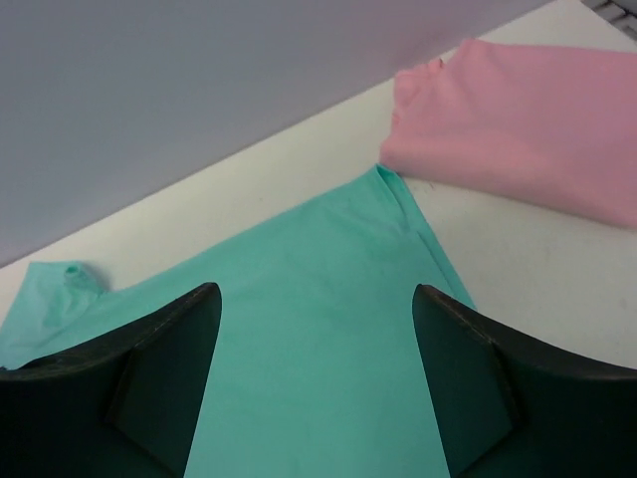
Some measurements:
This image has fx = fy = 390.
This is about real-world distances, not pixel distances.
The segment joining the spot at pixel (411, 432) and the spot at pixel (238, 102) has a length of 38.5cm.
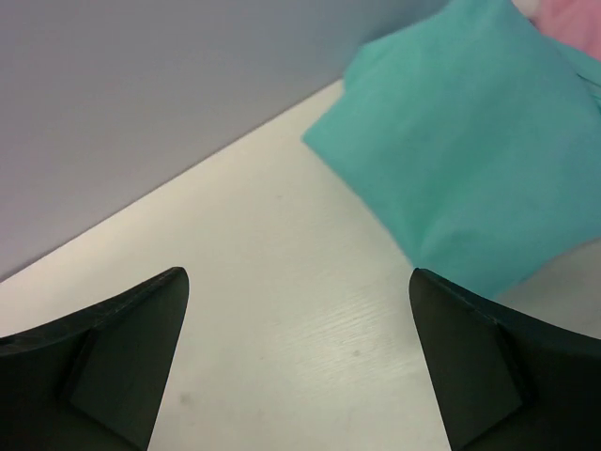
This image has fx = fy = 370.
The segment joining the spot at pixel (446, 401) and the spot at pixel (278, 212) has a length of 30.1cm.
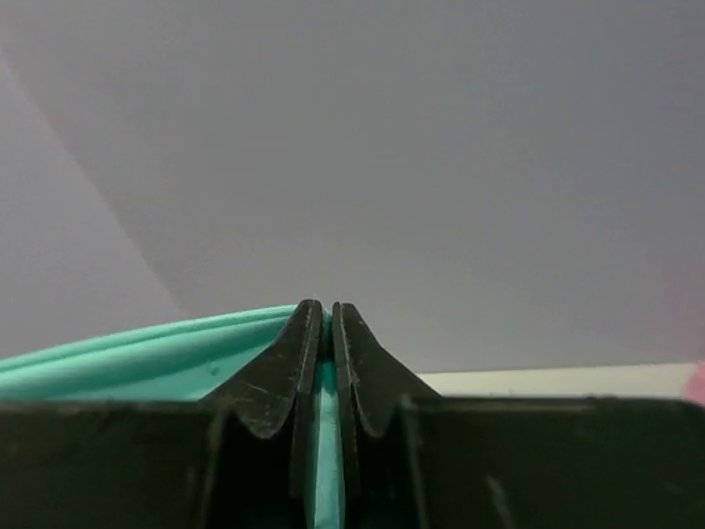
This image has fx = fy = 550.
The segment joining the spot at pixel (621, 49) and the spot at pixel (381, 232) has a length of 39.7cm.
